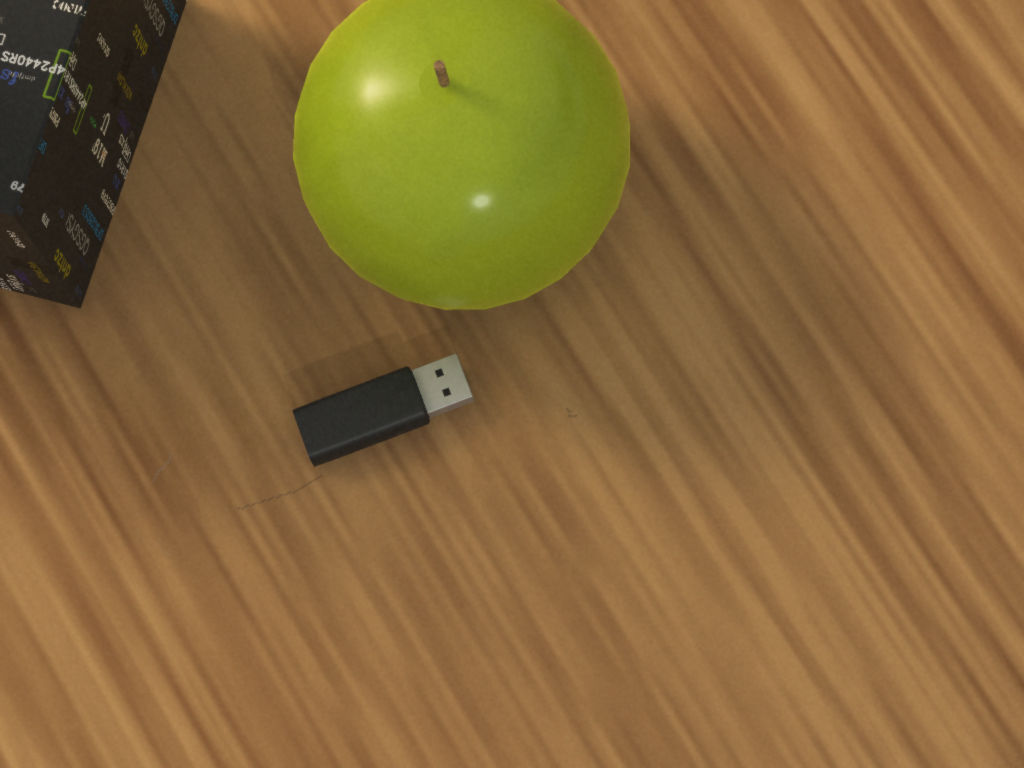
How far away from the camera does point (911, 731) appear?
2.394 ft

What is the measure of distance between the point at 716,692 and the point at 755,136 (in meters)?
0.141

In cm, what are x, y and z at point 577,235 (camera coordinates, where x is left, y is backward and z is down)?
(-1.5, -72.6, -3.5)

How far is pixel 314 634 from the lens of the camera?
0.750 metres

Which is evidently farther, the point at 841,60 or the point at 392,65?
the point at 841,60

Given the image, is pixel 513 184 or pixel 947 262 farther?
pixel 947 262

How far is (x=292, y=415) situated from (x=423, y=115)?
9.7 centimetres

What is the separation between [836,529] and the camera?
74.6 cm

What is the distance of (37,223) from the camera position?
2.400ft

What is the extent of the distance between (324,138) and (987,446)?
17.6cm

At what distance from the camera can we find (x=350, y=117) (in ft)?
2.342

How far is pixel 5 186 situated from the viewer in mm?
716

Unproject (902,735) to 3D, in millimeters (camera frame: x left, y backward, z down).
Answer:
(-92, -730, 83)

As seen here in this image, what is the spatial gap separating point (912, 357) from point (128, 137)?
204 millimetres

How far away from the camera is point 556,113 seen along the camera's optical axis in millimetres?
711

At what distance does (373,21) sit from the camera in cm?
72.2

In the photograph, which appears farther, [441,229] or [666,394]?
[666,394]
